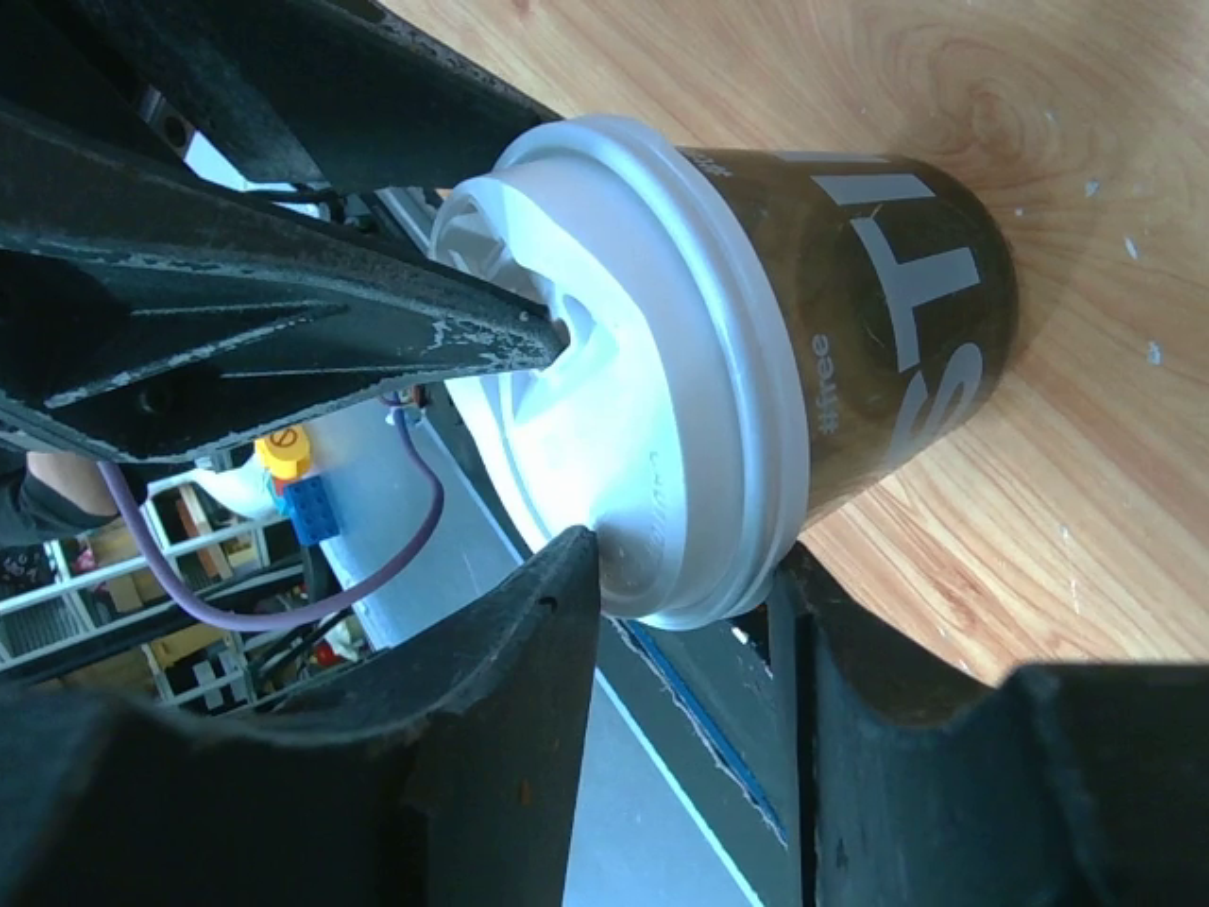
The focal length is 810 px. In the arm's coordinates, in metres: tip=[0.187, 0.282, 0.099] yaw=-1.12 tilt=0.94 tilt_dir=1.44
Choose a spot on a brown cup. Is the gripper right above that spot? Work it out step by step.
Brown cup: pixel (873, 235)
Going straight down, the gripper lands at: (958, 426)
Offset right in the picture ~ 0.011 m (as if seen from straight overhead; perspective puts the point's pixel left of the landing spot)
Offset up in the picture ~ 0.053 m
Picture right, in the arm's axes = (cos(yaw), sin(yaw)) = (cos(-1.12), sin(-1.12)) = (0.436, -0.900)
Picture up, in the arm's axes = (-sin(yaw), cos(yaw)) = (0.900, 0.436)
Move = offset right * picture right + offset up * picture up = 0.011 * (0.436, -0.900) + 0.053 * (0.900, 0.436) = (0.052, 0.013) m
New position = tip + move = (0.187, 0.282) + (0.052, 0.013) = (0.239, 0.295) m
Distance to move = sqrt(0.052**2 + 0.013**2) = 0.054 m
Lined up (within 0.02 m)? 0.054 >= 0.02, so no
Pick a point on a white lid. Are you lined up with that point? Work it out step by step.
White lid: pixel (645, 443)
Going straight down, the gripper lands at: (958, 426)
Offset right in the picture ~ 0.013 m (as if seen from straight overhead; perspective puts the point's pixel left of the landing spot)
Offset up in the picture ~ 0.030 m (as if seen from straight overhead; perspective puts the point's pixel below the landing spot)
Picture right, in the arm's axes = (cos(yaw), sin(yaw)) = (cos(-1.12), sin(-1.12)) = (0.436, -0.900)
Picture up, in the arm's axes = (-sin(yaw), cos(yaw)) = (0.900, 0.436)
Move = offset right * picture right + offset up * picture up = 0.013 * (0.436, -0.900) + 0.030 * (0.900, 0.436) = (0.033, 0.001) m
New position = tip + move = (0.187, 0.282) + (0.033, 0.001) = (0.220, 0.283) m
Distance to move = sqrt(0.033**2 + 0.001**2) = 0.033 m
Lined up (within 0.02 m)? 0.033 >= 0.02, so no
